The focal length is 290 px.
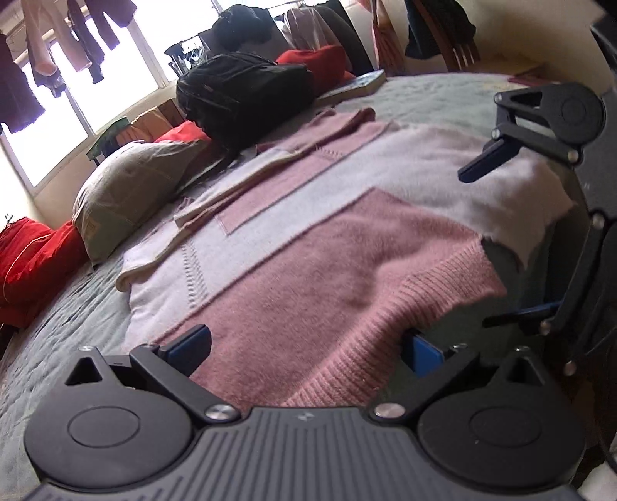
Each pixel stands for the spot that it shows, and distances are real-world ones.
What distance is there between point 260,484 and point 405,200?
23.7 cm

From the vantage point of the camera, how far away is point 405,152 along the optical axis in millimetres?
301

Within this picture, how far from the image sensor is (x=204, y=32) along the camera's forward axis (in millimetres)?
1414

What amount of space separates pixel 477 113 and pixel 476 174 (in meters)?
0.265

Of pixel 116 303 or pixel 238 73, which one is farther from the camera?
pixel 238 73

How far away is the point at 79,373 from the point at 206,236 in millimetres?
302

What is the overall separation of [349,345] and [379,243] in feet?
0.304

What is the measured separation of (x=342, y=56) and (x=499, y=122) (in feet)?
3.536

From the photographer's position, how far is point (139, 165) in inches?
26.38

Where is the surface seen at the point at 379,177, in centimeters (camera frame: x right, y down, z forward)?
(7.6, -8.3, 27.8)

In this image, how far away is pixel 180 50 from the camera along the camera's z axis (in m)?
1.421

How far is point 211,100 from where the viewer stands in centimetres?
65.6

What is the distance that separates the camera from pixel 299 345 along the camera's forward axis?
171 millimetres

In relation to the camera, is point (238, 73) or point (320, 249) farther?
point (238, 73)

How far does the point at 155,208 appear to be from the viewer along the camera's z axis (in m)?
0.673

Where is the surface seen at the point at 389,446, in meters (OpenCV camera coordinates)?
(0.017, 0.038, 0.047)

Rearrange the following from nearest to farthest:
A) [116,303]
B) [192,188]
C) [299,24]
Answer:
[116,303]
[192,188]
[299,24]

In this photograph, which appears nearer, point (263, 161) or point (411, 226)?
point (411, 226)

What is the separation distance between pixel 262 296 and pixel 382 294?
8.9cm

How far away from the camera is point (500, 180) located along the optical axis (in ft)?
0.680

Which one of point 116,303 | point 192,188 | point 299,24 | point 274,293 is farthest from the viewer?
point 299,24

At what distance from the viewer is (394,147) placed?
0.320 meters

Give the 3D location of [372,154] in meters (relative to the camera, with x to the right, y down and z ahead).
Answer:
(0.083, -0.129, 0.330)
